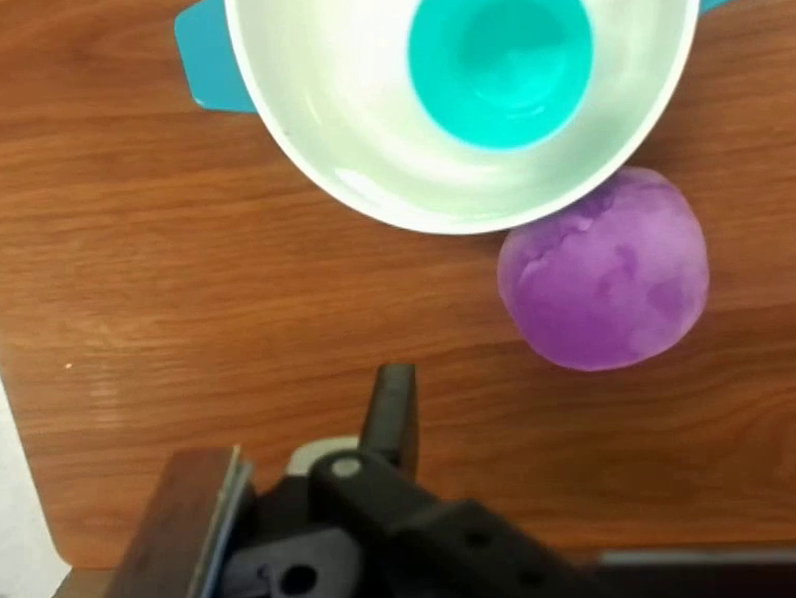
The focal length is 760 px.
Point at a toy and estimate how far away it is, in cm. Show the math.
Location: (605, 285)
Opposite edges: (517, 330), (701, 229)
Apparent size = sqrt((701 - 517)^2 + (330 - 229)^2) = 210 px
True size ≈ 6.3 cm
Distance = focal length * true size / apparent size = 760 * 6.3 / 210 = 22.8 cm
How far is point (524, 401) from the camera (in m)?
0.297
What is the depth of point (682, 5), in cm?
19.7
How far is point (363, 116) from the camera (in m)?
0.264
